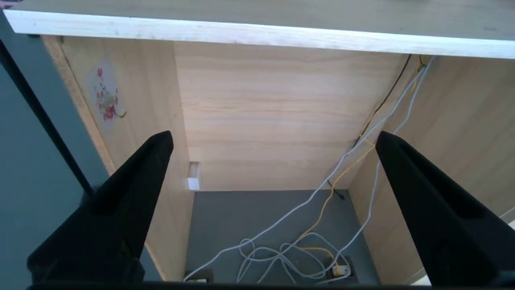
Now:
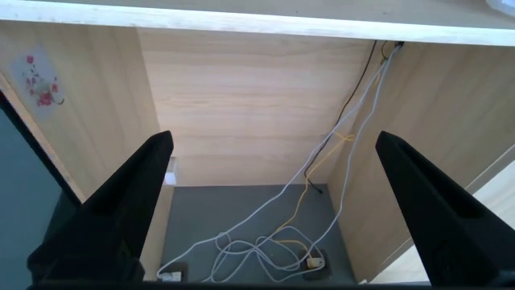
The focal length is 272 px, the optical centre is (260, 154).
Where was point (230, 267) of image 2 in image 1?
[255, 275]
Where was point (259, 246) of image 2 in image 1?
[284, 253]
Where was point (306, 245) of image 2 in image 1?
[332, 252]
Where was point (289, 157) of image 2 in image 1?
[313, 163]
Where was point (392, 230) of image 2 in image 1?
hidden
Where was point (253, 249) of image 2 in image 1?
[277, 256]
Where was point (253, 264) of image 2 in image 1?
[278, 272]
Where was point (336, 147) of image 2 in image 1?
[362, 153]
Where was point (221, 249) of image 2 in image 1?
[246, 256]
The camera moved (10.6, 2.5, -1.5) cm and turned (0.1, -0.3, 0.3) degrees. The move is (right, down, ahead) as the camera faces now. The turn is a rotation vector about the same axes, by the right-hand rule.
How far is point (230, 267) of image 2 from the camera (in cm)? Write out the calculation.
In image 1: (255, 275)
Lens distortion: small
Corrected for the turn = (255, 275) rotated by (-0.1, 0.3, -0.3) degrees = (257, 276)
Shift in x = 257 - 230 = 27 px
Pixels from centre = 257 - 260 = -3 px
Depth = (focal length * move right - pixels from centre * move ahead) / shift = (272 * 10.6 - (-3) * (-1.5)) / 27 = (2883.2 - 4.5) / 27 = 2878.7 / 27 = 106.6 cm
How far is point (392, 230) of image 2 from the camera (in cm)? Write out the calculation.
In image 1: hidden, so can't triangulate
Depth by eye ≈ 84.0 cm
